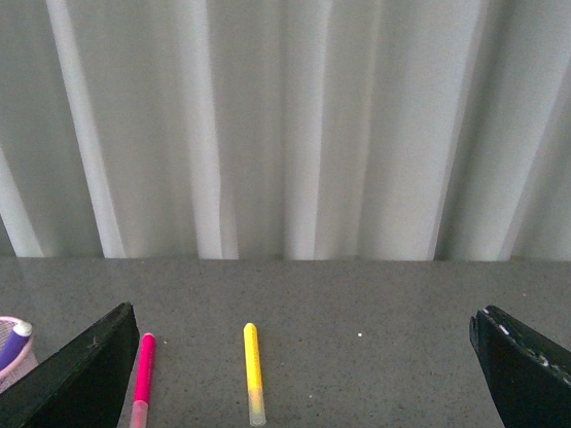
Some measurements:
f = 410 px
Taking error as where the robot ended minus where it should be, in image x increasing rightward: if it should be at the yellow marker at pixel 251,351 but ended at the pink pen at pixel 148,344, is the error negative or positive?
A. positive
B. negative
B.
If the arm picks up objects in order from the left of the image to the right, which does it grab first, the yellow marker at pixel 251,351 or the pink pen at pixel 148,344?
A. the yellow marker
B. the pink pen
B.
